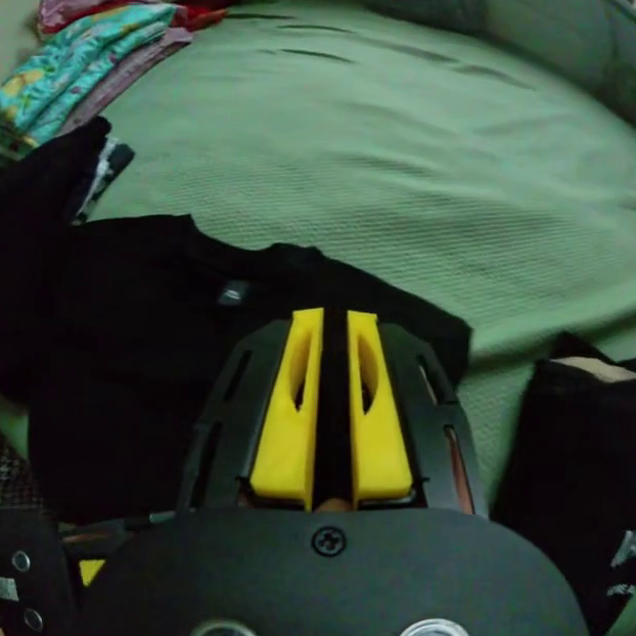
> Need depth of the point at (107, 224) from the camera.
The depth is 0.321m.
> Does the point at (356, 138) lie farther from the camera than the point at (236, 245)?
Yes
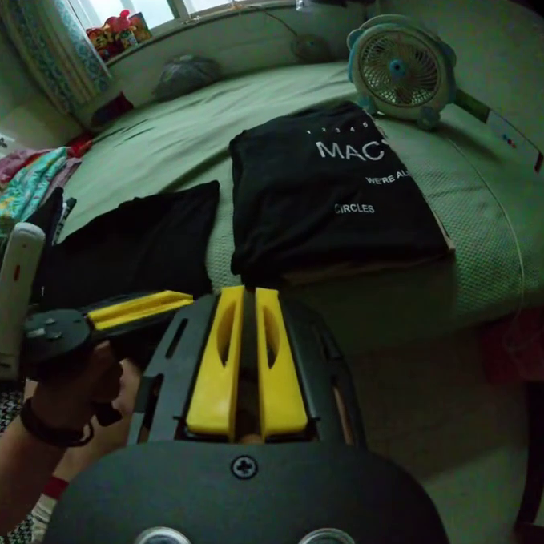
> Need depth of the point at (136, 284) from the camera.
The depth is 0.346m.
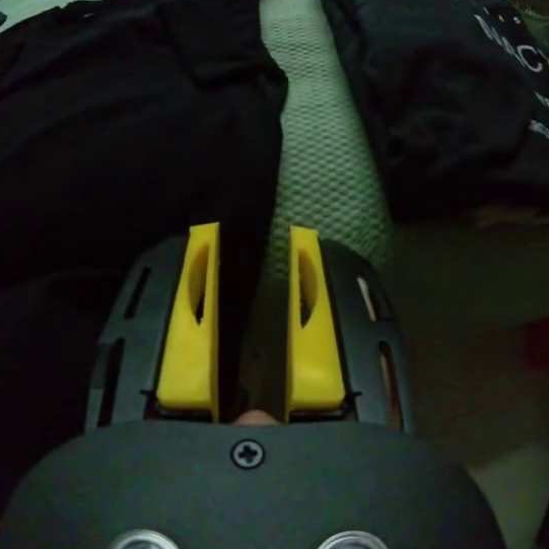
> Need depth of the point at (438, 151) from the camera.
The depth is 0.148m.
